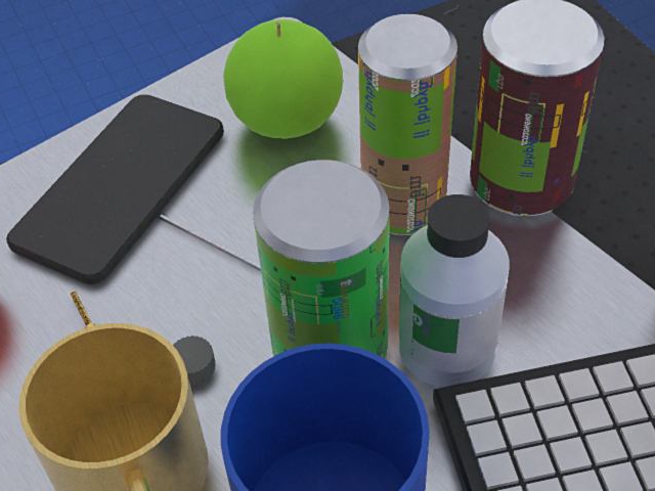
I want to know how far the bolt seen at (x=81, y=309) is from the camera.
[A] 49 inches [B] 24 inches
B

I want to know how far the can seen at (x=407, y=114) is from the camera.
[A] 22 inches [B] 62 inches [C] 37 inches
A

I want to know how far the phone seen at (x=115, y=188) is from the camera.
[A] 17 inches [B] 26 inches [C] 41 inches [D] 11 inches
B

I want to know how far the bottle seen at (x=452, y=294) is from the camera.
[A] 34 inches [B] 20 inches
B

I want to know how far the point at (x=585, y=196) is from the camera.
[A] 53 inches [B] 106 inches [C] 26 inches [D] 215 inches
C

I want to know how far the point at (x=517, y=84) is from the camera.
[A] 89 inches [B] 176 inches [C] 45 inches [D] 22 inches
D

distance camera the point at (x=349, y=185)
[A] 20 inches [B] 10 inches
A

Which is farther out, the point at (x=280, y=238) or the point at (x=235, y=174)?
[A] the point at (x=280, y=238) [B] the point at (x=235, y=174)
B

